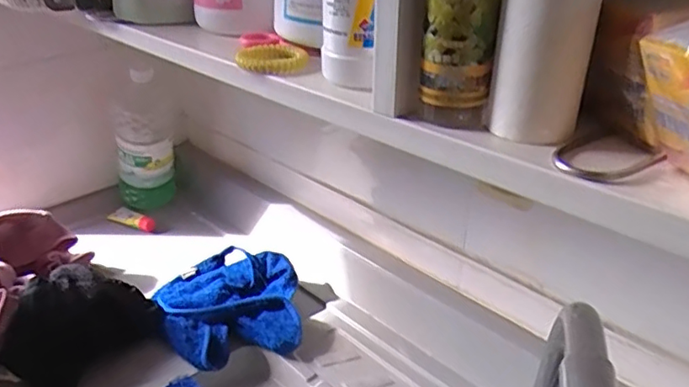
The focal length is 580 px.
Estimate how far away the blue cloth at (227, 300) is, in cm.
74.1
